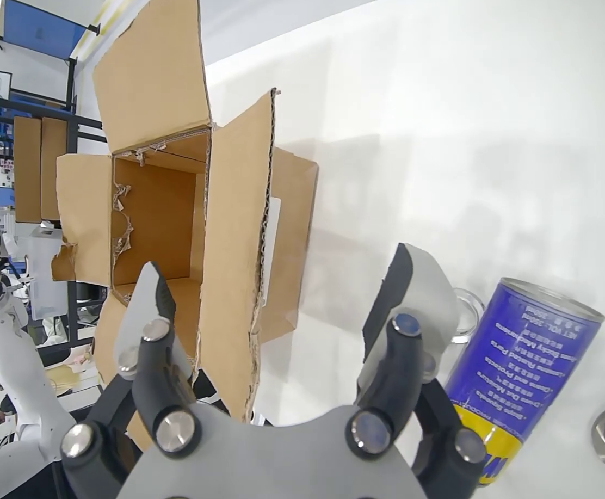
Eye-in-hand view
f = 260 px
distant one of the surface at <442, 317>, the surface at <385, 167>: the surface at <385, 167>
nearer to lens (the surface at <124, 171> / the surface at <457, 345>): the surface at <457, 345>
est. distance the surface at <457, 345> to the surface at <442, 317>: 21.6 cm
the surface at <331, 350> z-depth: 35.4 cm
the surface at <108, 241> vs the surface at <139, 125> farther: the surface at <108, 241>
